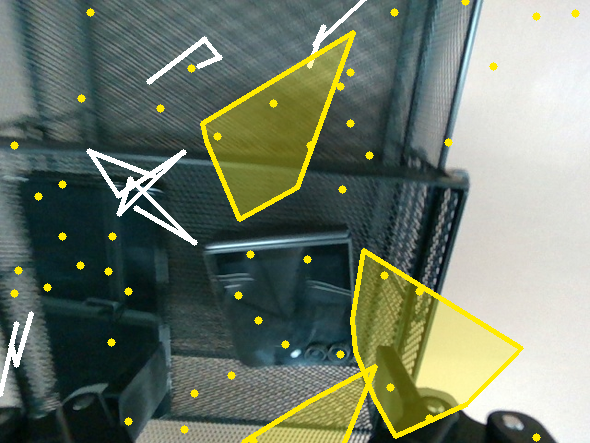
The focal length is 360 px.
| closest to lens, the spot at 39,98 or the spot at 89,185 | the spot at 89,185 |
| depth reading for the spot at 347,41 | 0.273 m |
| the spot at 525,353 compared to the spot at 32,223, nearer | the spot at 32,223 |
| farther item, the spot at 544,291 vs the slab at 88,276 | the spot at 544,291 |
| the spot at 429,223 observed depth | 0.191 m |
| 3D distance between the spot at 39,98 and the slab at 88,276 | 0.165 m |
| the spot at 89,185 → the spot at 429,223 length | 0.190 m |
